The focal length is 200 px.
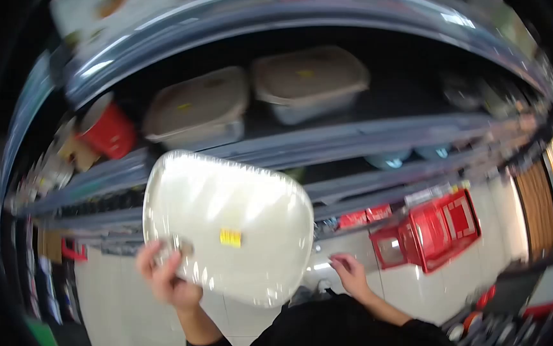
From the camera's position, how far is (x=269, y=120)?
320 millimetres

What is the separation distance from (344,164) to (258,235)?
0.404 meters

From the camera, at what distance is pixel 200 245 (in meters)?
0.183

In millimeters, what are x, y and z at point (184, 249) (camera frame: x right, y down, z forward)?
(-101, 82, 185)

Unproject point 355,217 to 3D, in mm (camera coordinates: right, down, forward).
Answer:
(464, 267, 1082)

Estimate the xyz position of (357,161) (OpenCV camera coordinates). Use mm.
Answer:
(221, -31, 513)

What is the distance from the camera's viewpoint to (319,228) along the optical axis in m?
1.012

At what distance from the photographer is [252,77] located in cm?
28.8

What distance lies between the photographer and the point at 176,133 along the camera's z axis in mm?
270

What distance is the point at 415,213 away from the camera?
2.942 feet

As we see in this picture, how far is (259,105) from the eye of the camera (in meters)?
0.295

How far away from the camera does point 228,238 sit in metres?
0.179

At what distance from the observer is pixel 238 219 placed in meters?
0.176
